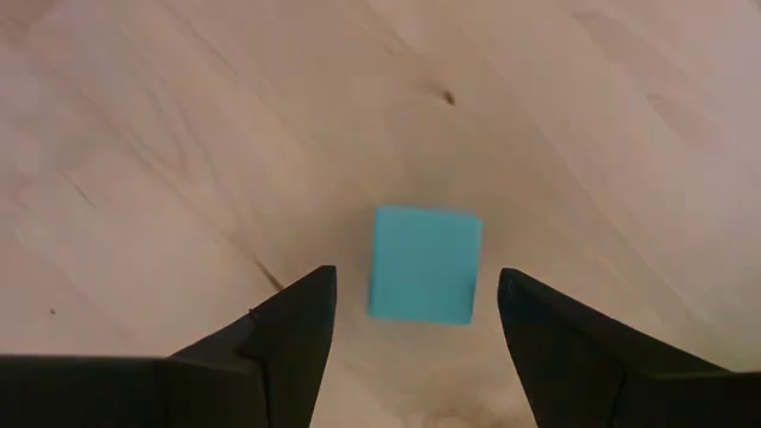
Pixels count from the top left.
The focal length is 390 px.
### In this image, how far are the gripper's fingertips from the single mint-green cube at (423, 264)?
~0.6 cm.

